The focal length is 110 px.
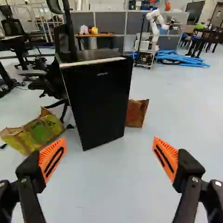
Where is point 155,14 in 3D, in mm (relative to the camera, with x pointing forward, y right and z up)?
(2314, 890, 1966)

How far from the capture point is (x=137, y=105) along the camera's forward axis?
1239 mm

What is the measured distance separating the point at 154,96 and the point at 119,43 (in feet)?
7.412

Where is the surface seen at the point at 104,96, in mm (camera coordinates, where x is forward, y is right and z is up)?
(803, -49, 104)

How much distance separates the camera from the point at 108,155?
1.051 metres

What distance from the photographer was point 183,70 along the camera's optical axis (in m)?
2.933

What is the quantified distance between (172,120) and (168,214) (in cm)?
100.3

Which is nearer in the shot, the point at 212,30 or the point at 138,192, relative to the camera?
the point at 138,192

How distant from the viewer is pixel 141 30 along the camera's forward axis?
2517 millimetres

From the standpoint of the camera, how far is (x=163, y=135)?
1.251 m

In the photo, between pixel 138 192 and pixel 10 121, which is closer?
pixel 138 192

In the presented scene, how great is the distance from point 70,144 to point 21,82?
214.5 centimetres

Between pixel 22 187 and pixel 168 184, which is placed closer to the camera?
pixel 22 187

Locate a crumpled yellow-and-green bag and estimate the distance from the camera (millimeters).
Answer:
(39, 132), 1061 millimeters

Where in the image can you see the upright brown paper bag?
(136, 113)

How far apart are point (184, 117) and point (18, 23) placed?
3.355m

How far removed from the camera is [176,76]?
257.4cm

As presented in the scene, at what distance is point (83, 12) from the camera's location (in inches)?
100.00

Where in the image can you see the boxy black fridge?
(96, 100)

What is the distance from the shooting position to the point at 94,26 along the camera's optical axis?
2766 millimetres
